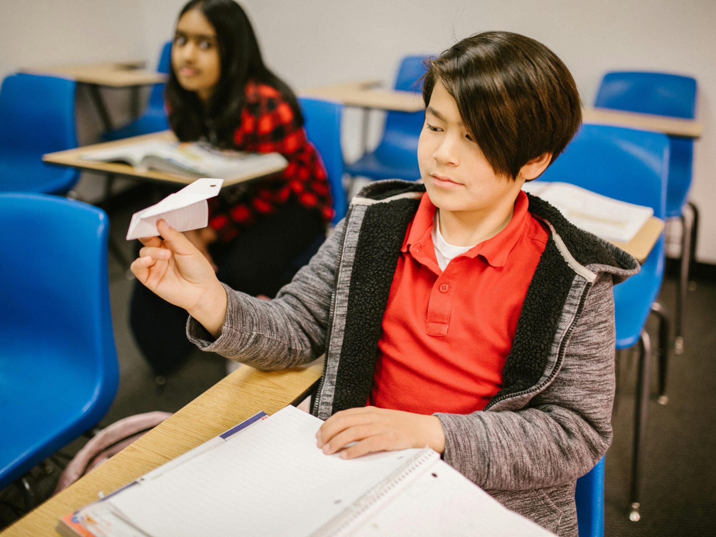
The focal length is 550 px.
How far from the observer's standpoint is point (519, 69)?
742mm

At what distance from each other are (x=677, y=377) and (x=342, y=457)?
200cm

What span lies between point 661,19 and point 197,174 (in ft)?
8.44

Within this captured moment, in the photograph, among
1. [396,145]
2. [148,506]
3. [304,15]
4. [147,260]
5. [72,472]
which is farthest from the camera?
[304,15]

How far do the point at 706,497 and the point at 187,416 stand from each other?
5.18ft

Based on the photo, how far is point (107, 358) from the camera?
1179mm

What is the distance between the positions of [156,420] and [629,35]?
3001 millimetres

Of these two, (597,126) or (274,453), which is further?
(597,126)

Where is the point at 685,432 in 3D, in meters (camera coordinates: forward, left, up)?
(1.85, -1.12, -0.56)

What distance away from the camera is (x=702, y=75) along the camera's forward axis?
2806 mm

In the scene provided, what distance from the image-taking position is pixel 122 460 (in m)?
0.67

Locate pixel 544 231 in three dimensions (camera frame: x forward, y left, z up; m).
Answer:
(0.89, -0.30, 0.06)

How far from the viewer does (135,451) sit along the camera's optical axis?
680 millimetres

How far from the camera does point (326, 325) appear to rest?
94 cm

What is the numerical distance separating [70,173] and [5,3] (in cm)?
112

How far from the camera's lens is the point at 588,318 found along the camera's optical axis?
30.3 inches

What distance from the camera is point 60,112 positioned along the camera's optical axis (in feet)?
8.48

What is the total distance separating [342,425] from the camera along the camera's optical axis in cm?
65

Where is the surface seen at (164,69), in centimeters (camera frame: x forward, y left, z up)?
(381, 135, 139)

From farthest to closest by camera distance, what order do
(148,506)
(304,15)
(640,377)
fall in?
(304,15)
(640,377)
(148,506)

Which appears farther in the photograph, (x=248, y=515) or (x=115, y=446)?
(x=115, y=446)

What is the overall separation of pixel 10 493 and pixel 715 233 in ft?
11.1

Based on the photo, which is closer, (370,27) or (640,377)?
(640,377)
